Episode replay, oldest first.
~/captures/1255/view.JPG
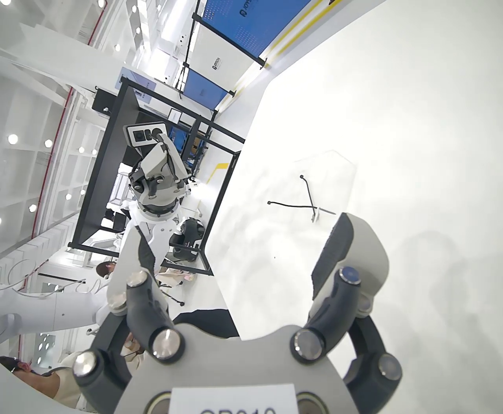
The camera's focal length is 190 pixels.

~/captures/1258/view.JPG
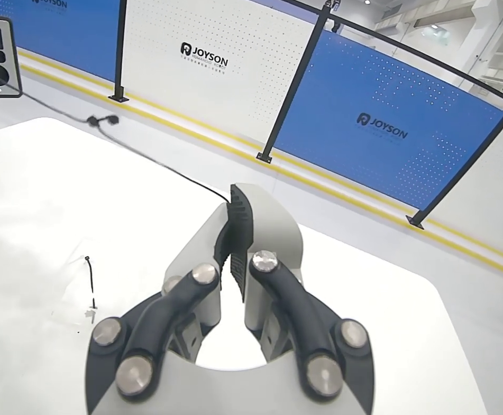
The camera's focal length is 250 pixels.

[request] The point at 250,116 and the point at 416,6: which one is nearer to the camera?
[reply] The point at 250,116.
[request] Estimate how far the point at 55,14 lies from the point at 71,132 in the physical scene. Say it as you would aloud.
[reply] One hundred forty-one centimetres.
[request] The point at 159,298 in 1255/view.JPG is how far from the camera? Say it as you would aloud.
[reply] Eight centimetres.
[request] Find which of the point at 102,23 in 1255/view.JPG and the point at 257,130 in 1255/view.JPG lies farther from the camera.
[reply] The point at 102,23 in 1255/view.JPG.
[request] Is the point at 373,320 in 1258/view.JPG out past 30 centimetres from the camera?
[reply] Yes.
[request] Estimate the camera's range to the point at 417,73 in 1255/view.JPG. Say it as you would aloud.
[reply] Twenty-one centimetres.
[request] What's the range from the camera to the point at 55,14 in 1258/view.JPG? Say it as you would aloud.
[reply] One hundred twenty-nine centimetres.
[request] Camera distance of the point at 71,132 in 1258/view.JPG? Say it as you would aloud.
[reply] Fifty-three centimetres.
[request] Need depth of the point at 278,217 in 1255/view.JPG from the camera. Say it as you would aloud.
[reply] Thirty-five centimetres.
